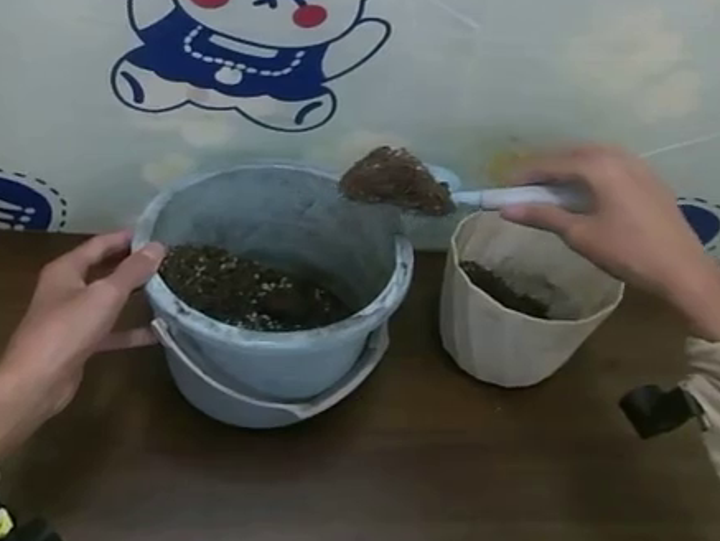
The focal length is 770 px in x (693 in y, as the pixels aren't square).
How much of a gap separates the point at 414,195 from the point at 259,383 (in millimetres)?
178

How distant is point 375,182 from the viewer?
0.515m

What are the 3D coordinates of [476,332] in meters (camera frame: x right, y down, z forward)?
(0.090, 0.051, 0.629)

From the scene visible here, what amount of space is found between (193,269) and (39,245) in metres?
0.221

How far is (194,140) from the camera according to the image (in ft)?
2.064

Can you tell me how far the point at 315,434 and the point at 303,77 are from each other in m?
0.303

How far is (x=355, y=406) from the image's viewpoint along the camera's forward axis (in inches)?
25.57

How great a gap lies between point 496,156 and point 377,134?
4.24 inches

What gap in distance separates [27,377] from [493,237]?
1.390ft

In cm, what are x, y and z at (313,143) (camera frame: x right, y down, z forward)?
(-4.0, -11.8, 64.2)

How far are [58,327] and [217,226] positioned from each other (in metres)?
0.211

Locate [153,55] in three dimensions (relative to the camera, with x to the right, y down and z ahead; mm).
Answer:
(-154, -176, 550)

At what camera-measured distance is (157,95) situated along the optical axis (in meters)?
0.584

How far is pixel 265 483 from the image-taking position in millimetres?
597

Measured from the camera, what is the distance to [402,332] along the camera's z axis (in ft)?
2.421

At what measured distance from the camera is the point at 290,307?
679 mm

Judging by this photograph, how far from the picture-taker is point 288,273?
68.7cm

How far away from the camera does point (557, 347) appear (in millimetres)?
634
